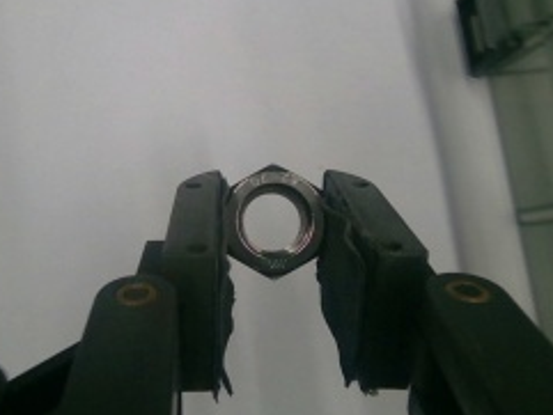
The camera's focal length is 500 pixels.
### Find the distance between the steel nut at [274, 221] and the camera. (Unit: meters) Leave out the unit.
0.149

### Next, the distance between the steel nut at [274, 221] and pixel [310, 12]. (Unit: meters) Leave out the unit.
0.070

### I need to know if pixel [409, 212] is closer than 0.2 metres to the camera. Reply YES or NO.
YES

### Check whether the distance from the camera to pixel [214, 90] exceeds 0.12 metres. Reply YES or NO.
YES

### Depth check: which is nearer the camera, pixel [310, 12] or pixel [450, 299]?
pixel [450, 299]

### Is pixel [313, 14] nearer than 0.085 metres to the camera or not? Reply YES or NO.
NO

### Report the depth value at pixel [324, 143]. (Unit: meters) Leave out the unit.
0.158

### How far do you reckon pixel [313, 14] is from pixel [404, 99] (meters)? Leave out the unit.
0.041

